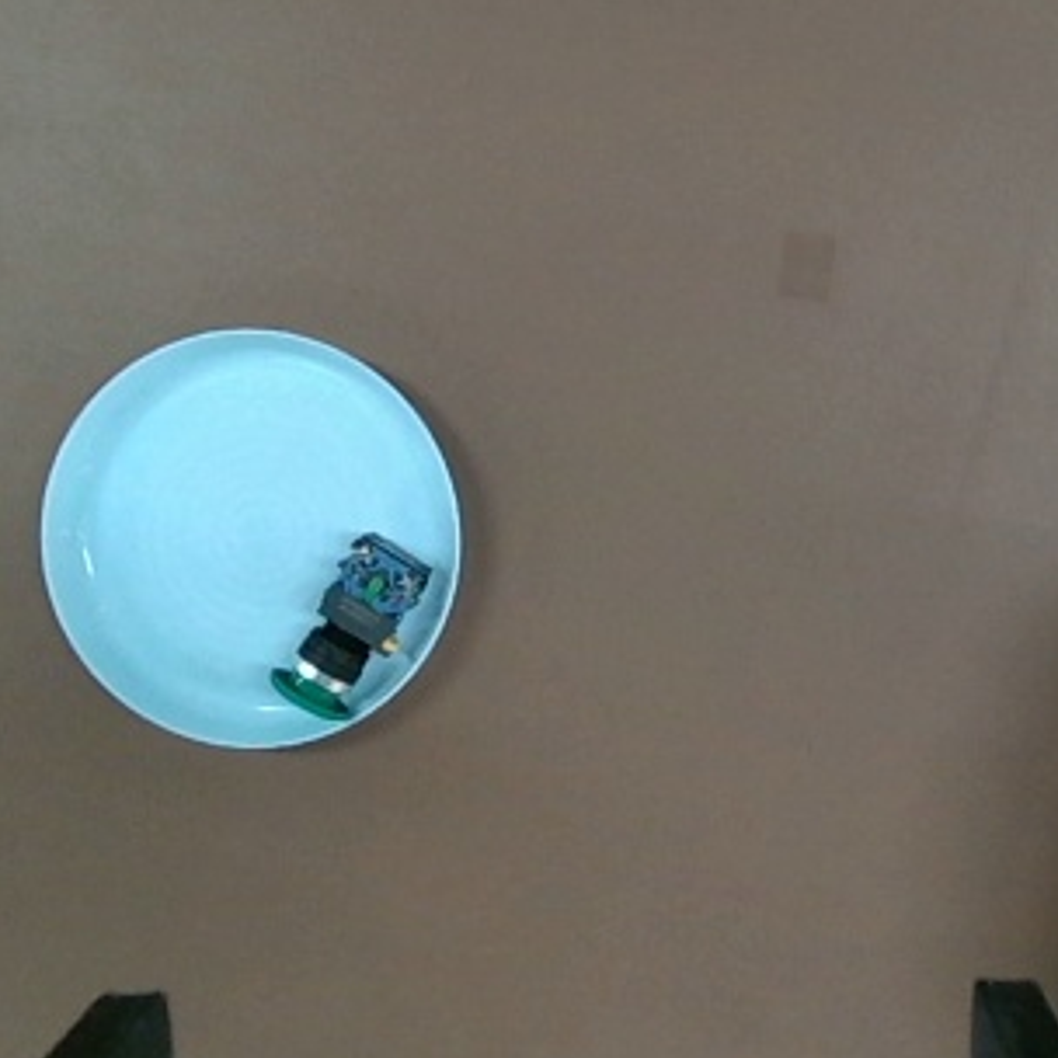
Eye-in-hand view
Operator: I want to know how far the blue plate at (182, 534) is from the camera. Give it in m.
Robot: It's roughly 0.605 m from the lens.
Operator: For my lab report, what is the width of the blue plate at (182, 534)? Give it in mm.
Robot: My estimate is 184 mm.
